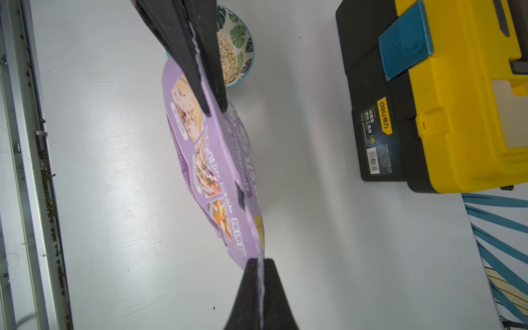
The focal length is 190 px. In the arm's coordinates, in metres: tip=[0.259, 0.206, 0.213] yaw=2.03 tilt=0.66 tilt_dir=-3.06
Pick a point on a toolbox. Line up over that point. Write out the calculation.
Toolbox: pixel (445, 94)
Spot straight below the gripper: (225, 215)
Error right in the image: about 0.221 m
Error up in the image: about 0.135 m
Image right, in the arm's axes = (cos(yaw), sin(yaw)) = (cos(2.03), sin(2.03)) = (-0.443, 0.896)
Image up, in the arm's axes = (-sin(yaw), cos(yaw)) = (-0.896, -0.443)
Move = error right * image right + error up * image up = 0.221 * (-0.443, 0.896) + 0.135 * (-0.896, -0.443) = (-0.219, 0.138) m
New position = tip + move = (0.259, 0.206) + (-0.219, 0.138) = (0.040, 0.344) m
Length of the move = sqrt((-0.219)^2 + 0.138^2) = 0.259 m
Lined up already (within 0.02 m)? 0.259 >= 0.02, so no
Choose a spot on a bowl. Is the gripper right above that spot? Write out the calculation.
Bowl: pixel (242, 37)
Spot straight below the gripper: (225, 215)
Error right in the image: about 0.014 m
Error up in the image: about 0.249 m
Image right, in the arm's axes = (cos(yaw), sin(yaw)) = (cos(2.03), sin(2.03)) = (-0.443, 0.896)
Image up, in the arm's axes = (-sin(yaw), cos(yaw)) = (-0.896, -0.443)
Move = error right * image right + error up * image up = 0.014 * (-0.443, 0.896) + 0.249 * (-0.896, -0.443) = (-0.229, -0.098) m
New position = tip + move = (0.259, 0.206) + (-0.229, -0.098) = (0.030, 0.108) m
Length of the move = sqrt((-0.229)^2 + (-0.098)^2) = 0.249 m
Lined up (within 0.02 m)? 0.249 >= 0.02, so no
